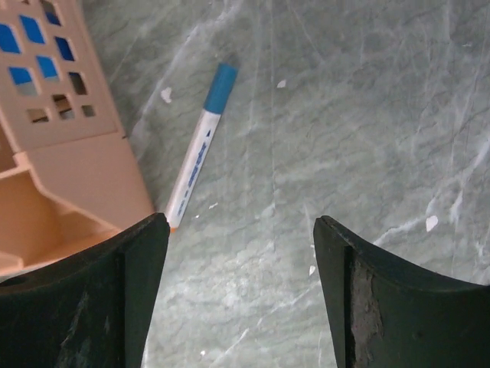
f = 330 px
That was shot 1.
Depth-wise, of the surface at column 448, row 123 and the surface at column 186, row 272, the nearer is the surface at column 448, row 123.
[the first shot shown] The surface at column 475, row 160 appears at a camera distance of 20.1 cm.
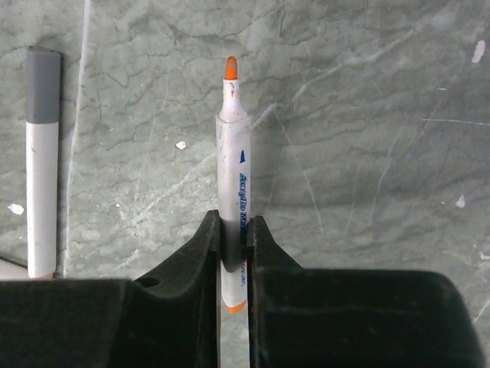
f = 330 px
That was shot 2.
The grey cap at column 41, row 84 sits 13.9 cm from the camera.
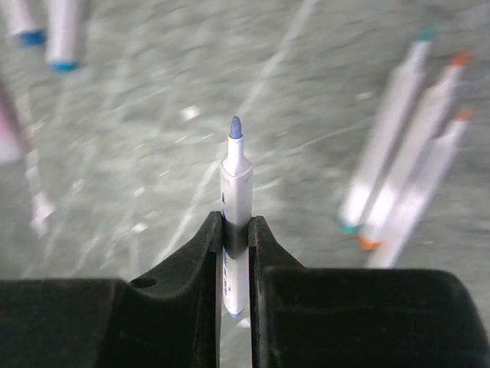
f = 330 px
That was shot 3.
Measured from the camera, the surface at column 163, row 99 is 19.7 cm away.
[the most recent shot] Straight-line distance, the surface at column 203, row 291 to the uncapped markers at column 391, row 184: 13.3 cm.
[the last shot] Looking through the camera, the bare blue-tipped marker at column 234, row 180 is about 12.1 cm away.
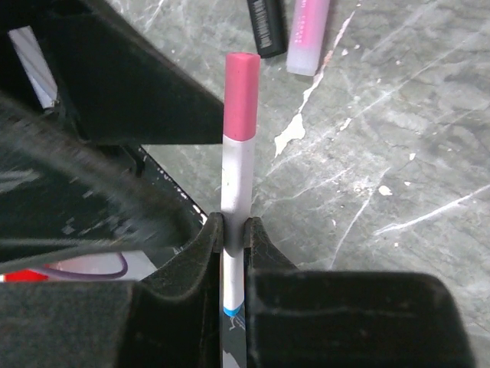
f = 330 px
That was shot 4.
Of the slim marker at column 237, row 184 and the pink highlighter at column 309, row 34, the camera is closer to the slim marker.
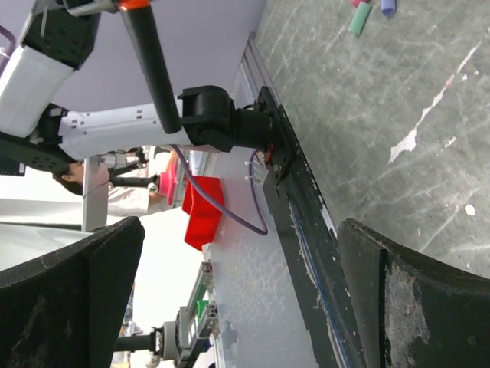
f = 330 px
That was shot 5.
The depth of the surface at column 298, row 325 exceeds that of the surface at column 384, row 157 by 11.7 cm.
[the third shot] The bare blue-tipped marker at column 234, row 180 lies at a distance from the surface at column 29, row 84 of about 17.5 cm.
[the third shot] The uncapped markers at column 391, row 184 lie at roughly 17.6 cm from the camera.
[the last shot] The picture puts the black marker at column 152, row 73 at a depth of 19.0 cm.
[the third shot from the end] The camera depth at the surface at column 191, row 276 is 8.1 cm.
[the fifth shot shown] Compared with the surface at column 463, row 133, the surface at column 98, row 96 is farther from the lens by 54.4 cm.
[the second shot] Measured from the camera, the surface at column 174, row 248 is 17.8 cm away.
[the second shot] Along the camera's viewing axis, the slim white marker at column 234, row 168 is 12.9 cm out.
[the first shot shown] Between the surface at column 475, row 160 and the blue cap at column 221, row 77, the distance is 16.6 cm.
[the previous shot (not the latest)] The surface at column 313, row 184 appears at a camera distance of 25.5 cm.
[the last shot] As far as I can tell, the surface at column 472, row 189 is 22.4 cm from the camera.
